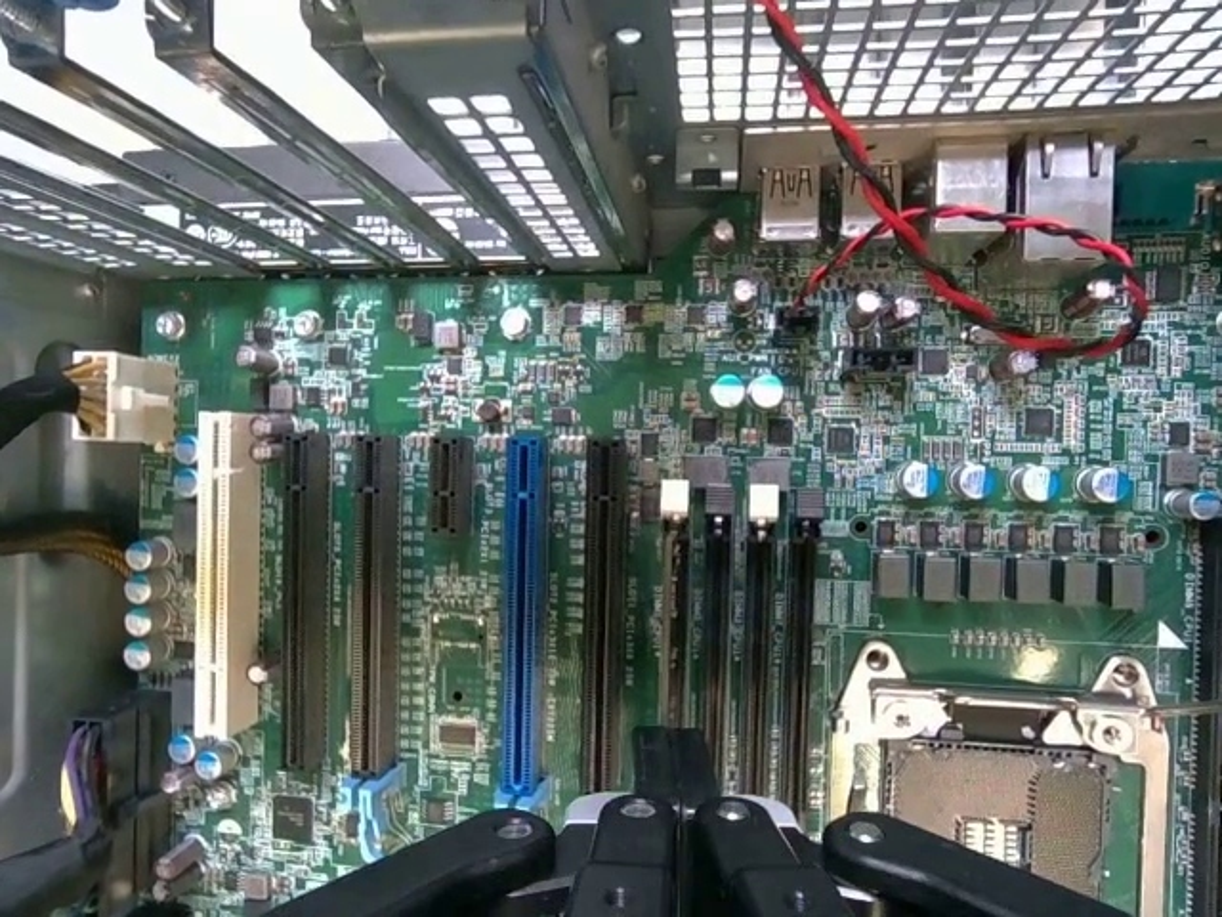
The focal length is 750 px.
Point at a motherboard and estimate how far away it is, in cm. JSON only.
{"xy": [493, 524], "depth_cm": 19.9}
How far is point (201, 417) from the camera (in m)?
0.194
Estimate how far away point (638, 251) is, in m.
0.181
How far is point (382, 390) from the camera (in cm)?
20.3
